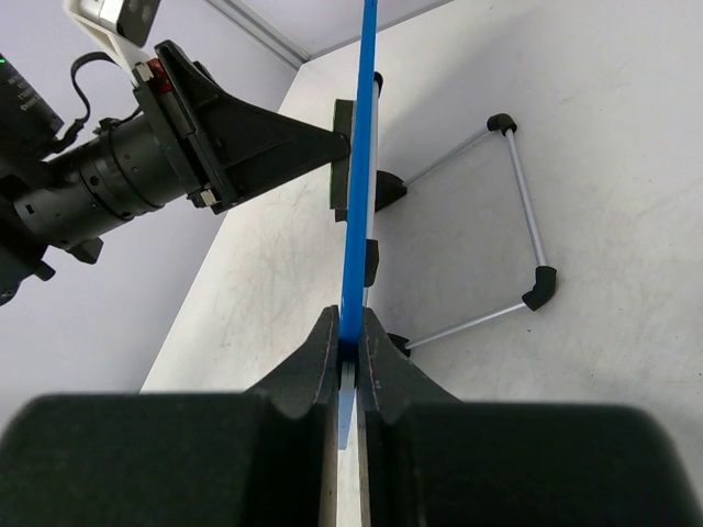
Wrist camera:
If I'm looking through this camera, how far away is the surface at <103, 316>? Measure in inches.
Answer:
It's roughly 29.3 in from the lens.
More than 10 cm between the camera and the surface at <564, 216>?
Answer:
Yes
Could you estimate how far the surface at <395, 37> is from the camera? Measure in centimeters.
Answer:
Roughly 52.1 cm from the viewpoint.
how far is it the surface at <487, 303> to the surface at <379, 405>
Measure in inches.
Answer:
roughly 8.4 in
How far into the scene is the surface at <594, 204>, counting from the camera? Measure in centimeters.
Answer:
About 23.9 cm.
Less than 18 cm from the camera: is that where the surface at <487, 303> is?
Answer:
No
